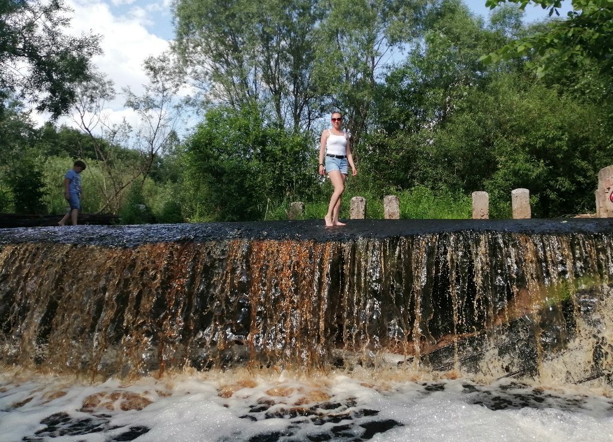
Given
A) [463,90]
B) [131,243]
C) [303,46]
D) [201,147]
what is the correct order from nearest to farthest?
[131,243], [201,147], [463,90], [303,46]

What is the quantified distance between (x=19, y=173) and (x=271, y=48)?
13.8 m

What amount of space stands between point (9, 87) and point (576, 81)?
19.0 m

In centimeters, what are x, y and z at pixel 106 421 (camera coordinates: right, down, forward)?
(-145, 145, 343)

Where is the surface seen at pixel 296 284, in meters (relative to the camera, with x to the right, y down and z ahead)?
(-0.10, 0.63, 4.74)

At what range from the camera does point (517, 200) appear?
10.0m

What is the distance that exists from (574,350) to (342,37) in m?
20.6

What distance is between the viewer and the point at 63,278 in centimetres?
509

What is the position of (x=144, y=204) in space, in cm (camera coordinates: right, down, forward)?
(-622, -62, 1825)

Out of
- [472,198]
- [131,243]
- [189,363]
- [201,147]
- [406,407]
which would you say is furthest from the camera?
[201,147]

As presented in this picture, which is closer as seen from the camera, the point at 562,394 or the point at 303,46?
the point at 562,394

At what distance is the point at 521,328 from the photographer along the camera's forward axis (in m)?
4.26

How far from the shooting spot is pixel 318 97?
25766 mm

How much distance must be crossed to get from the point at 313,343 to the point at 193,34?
78.2 feet

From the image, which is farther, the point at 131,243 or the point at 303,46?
the point at 303,46

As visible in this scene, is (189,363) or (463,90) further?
(463,90)

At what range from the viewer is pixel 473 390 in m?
3.84

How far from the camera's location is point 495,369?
13.6ft

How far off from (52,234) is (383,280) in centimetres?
428

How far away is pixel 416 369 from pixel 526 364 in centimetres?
94

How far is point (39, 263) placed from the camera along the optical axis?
5.25 meters

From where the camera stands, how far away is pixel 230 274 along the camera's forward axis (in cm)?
486

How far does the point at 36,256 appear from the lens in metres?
5.33
